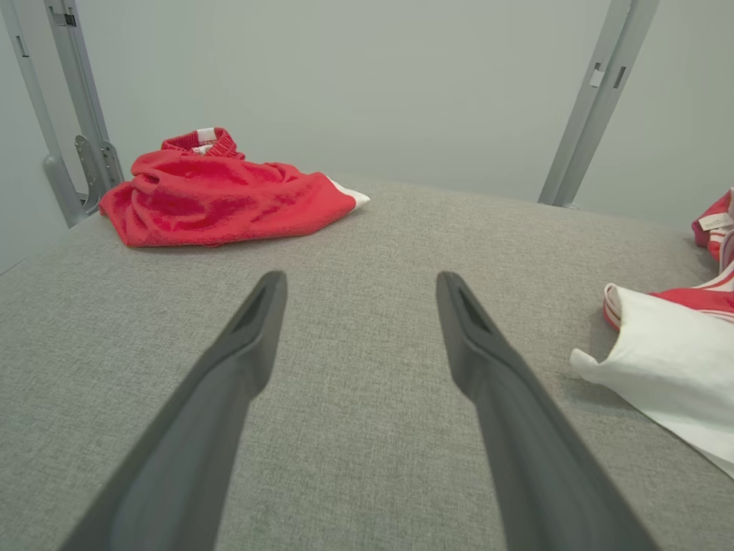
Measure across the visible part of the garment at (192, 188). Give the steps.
True size ≈ 20.3 cm
Endpoints: (101, 199), (322, 174)
Size in pixels = √((322 − 101)² + (199 − 174)²) = 222 px
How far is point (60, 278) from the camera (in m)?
0.27
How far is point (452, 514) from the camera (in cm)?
16.5
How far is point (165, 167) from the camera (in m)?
0.32
